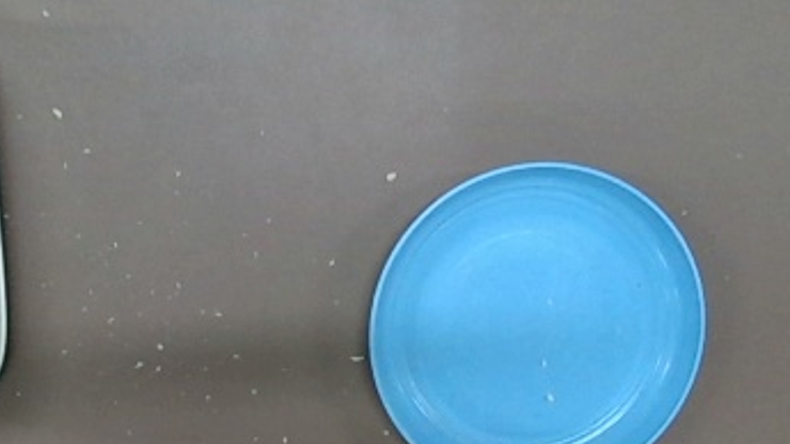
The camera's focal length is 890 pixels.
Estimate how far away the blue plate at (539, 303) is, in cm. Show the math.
Real size ≈ 19.7 cm
Opposite edges: (372, 328), (704, 328)
Size in pixels = 704 - 372 = 332 px
Depth = focal length * real size / size in pixels = 890 * 19.7 / 332 = 52.8 cm
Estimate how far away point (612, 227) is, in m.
0.52
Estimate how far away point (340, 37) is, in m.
0.51
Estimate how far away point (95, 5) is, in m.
0.50
